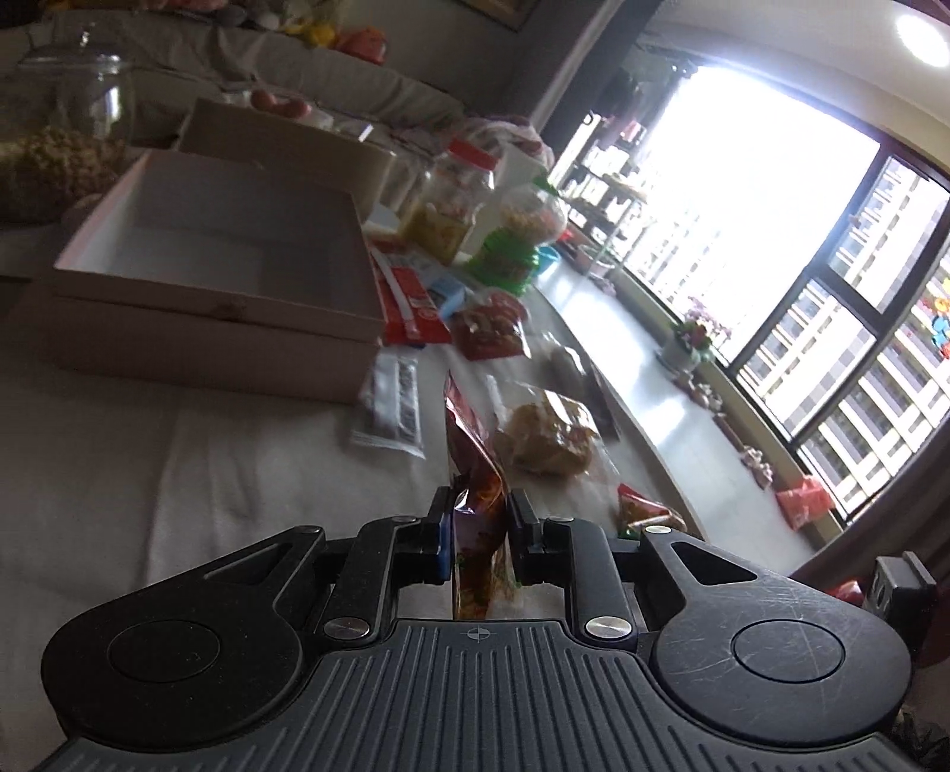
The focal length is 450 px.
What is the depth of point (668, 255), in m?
2.92
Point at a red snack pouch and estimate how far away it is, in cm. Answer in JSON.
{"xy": [480, 521], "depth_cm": 13.4}
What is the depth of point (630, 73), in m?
2.20
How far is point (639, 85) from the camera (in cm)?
234.9
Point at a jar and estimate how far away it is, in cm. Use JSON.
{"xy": [460, 183], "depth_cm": 46.6}
